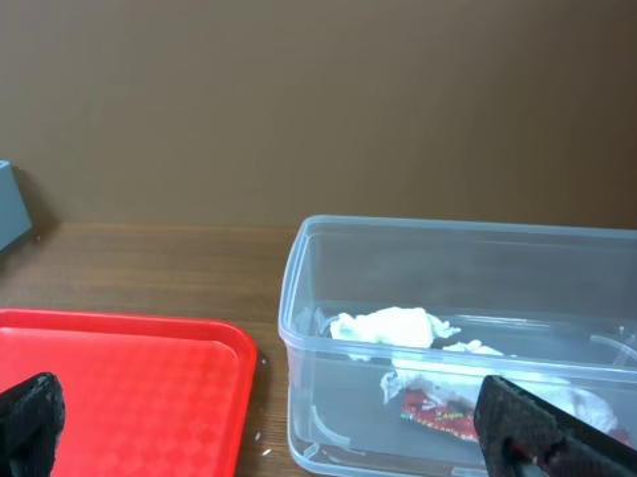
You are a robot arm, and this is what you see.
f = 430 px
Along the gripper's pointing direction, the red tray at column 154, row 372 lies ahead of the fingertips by 21 cm.
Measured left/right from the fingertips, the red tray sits 10 cm to the left.
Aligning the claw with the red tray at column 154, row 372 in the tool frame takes 10 cm to the left and 18 cm down.
